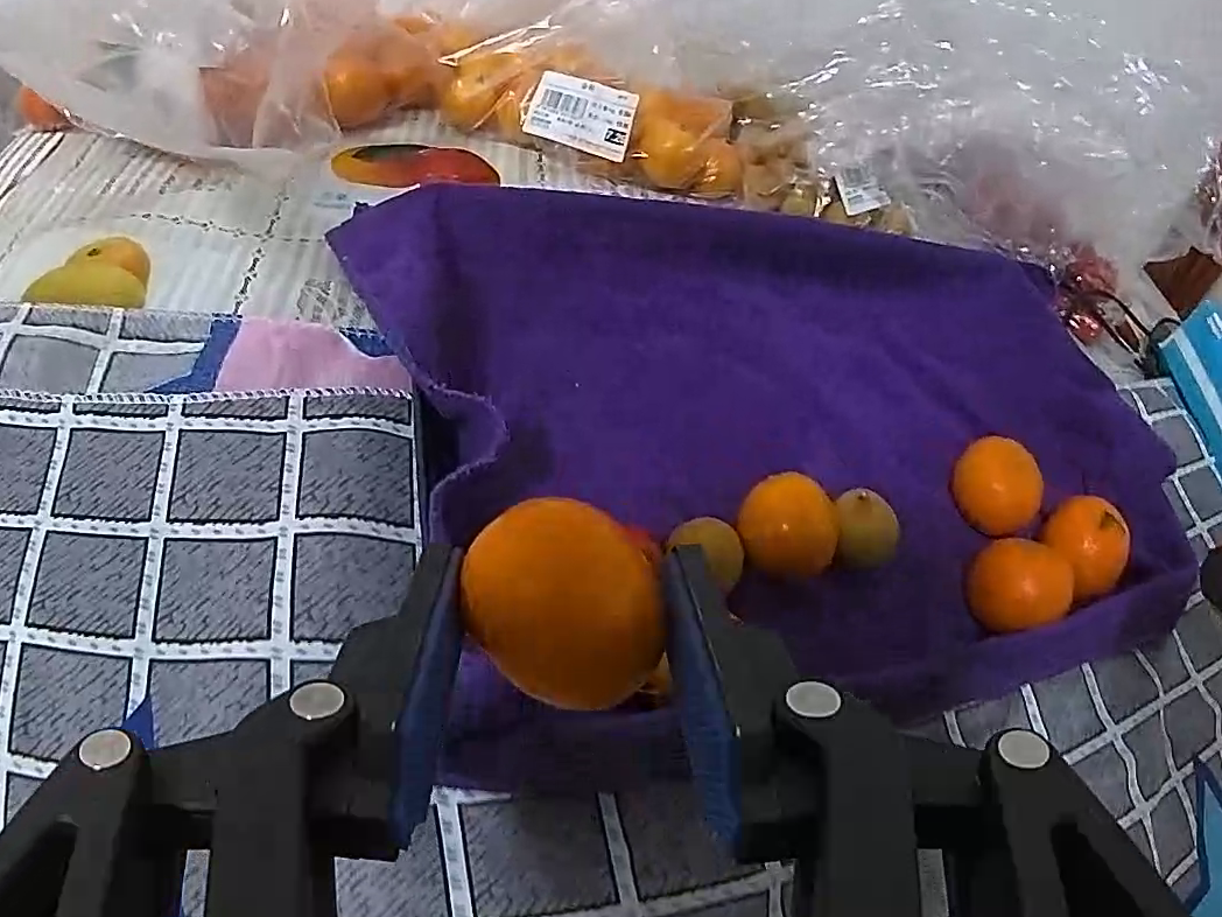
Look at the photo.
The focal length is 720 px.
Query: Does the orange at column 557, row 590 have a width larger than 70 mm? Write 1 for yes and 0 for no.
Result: 0
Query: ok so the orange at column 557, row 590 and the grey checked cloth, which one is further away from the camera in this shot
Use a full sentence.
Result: Of the orange at column 557, row 590 and the grey checked cloth, the one with the larger depth is the grey checked cloth.
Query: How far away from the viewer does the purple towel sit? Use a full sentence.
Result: From the viewpoint of this photo, the purple towel is 275 mm away.
